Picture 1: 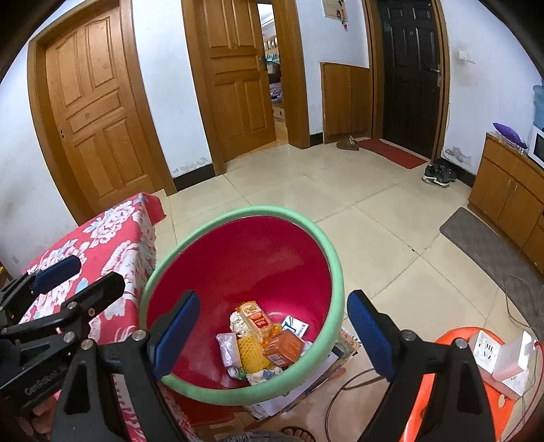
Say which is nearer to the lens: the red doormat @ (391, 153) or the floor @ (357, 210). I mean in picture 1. The floor.
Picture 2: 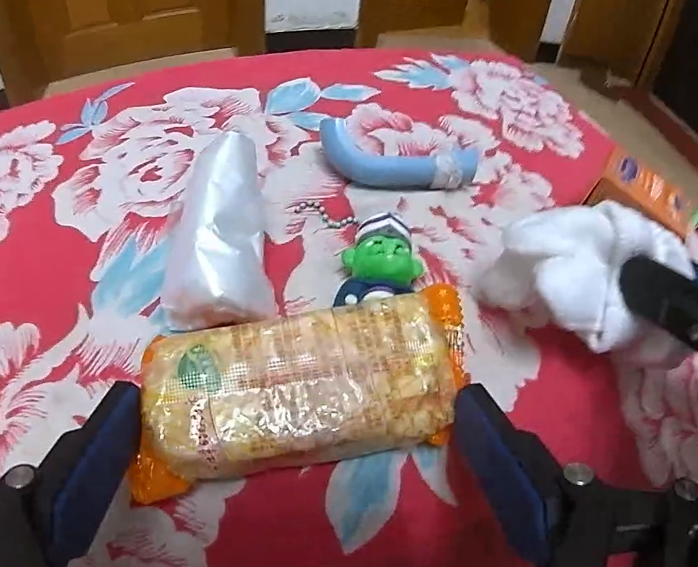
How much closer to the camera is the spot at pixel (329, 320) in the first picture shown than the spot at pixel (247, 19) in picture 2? 1.08 m.
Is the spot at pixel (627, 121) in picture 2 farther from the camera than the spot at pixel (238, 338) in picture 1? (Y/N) Y.
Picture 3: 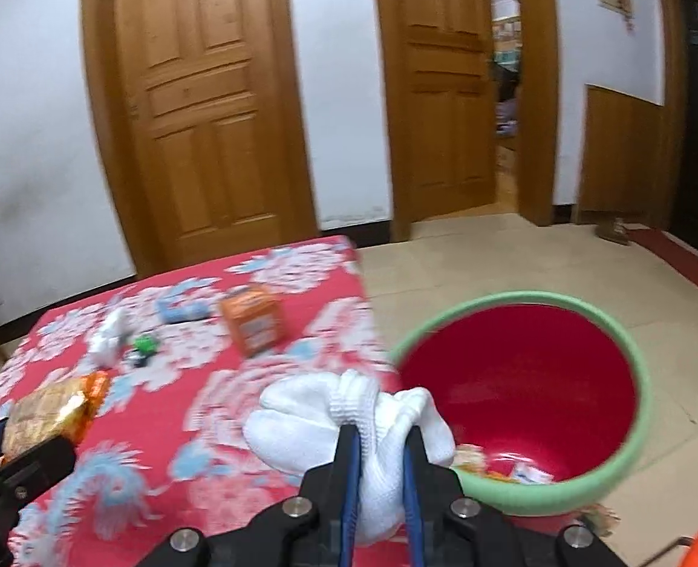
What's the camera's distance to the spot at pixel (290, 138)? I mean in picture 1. Roughly 2.02 m.
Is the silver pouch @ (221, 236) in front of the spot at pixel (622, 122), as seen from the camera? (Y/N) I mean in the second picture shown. Y.
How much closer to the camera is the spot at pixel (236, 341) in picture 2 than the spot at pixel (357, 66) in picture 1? 1.37 m.
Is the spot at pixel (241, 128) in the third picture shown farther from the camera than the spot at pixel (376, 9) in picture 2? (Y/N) Y.
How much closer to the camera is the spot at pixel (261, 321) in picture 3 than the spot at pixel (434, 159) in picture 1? 1.17 m.
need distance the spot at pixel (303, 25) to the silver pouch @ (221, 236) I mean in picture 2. Roughly 1.51 m.
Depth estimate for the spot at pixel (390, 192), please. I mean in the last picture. Roughly 1.74 m.
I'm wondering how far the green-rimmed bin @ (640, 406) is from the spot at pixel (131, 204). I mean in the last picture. Roughly 1.94 m.
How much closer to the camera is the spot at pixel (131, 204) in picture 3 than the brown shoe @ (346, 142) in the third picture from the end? 0.25 m.
